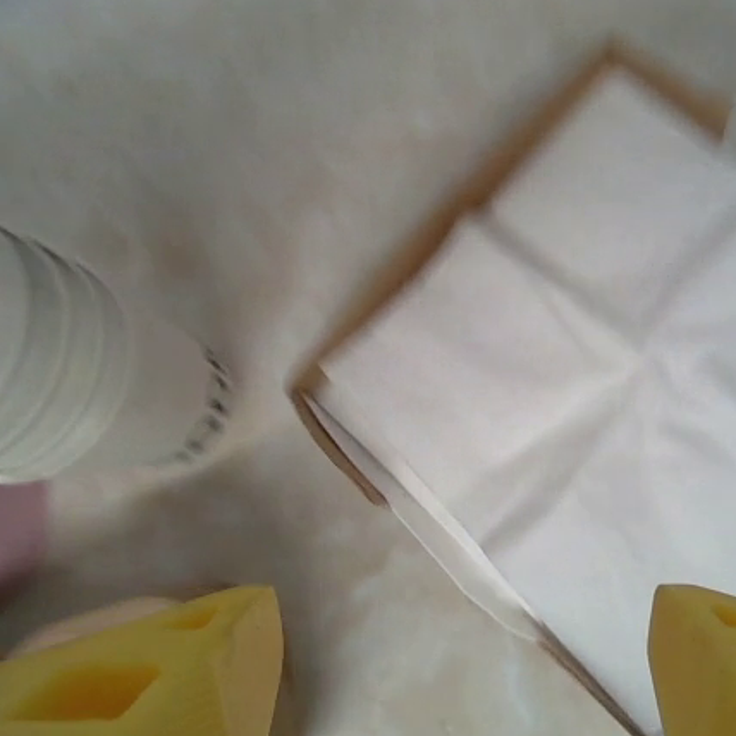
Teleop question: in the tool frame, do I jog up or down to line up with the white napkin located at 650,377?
down
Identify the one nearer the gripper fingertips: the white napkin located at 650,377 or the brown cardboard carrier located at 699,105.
the white napkin
